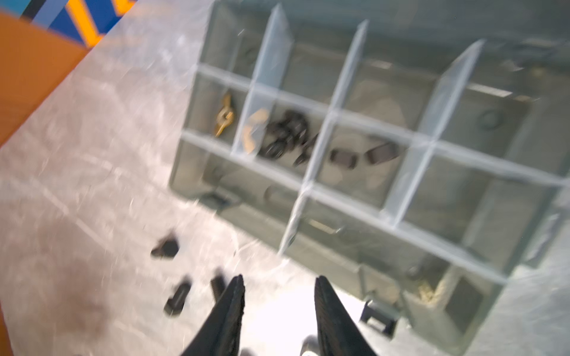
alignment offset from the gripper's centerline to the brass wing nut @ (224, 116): 6 cm left, then 4 cm up.
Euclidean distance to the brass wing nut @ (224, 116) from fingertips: 20 cm.
